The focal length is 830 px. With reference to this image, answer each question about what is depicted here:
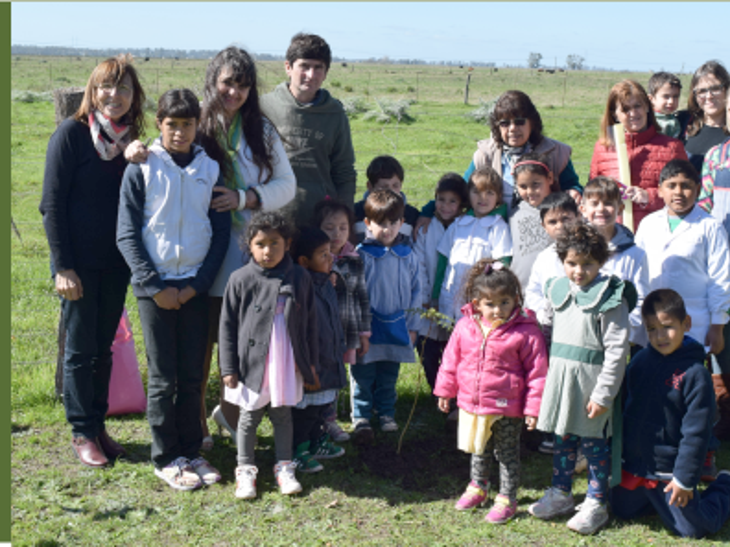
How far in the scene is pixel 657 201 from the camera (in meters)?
4.70

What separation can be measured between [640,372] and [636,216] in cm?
119

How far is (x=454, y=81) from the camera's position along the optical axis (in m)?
54.9

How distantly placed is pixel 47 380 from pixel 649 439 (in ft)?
13.3

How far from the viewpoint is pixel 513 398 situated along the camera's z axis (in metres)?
3.94

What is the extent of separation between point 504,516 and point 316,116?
2463mm

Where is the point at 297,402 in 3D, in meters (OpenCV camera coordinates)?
(-0.35, 0.66, 4.31)

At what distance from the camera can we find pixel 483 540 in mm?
3855

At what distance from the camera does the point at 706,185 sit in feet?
14.8

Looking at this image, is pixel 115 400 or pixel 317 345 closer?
pixel 317 345

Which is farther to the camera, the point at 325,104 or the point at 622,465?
the point at 325,104

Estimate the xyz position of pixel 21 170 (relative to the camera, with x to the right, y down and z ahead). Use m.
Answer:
(-6.27, -1.89, 15.57)

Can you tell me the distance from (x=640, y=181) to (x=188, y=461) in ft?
9.72

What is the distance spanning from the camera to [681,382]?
3.79 m

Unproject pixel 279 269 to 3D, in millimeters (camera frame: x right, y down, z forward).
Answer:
(-425, -18, 4169)

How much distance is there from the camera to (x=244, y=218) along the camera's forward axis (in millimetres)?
4446

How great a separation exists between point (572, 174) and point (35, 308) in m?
5.25

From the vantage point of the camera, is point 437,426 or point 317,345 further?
point 437,426

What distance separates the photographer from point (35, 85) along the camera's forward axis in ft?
129

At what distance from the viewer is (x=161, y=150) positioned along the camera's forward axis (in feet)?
13.5

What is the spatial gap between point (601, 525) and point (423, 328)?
5.03ft
